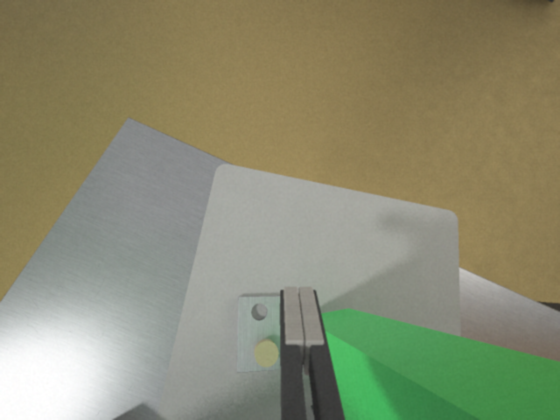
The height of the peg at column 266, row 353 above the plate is 10 millimetres.
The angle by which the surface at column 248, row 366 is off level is 0°.
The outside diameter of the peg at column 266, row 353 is 25 millimetres.
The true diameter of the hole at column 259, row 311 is 18 millimetres.
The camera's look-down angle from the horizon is 73°.
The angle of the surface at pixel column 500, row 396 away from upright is 0°.
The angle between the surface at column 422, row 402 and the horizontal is 90°.
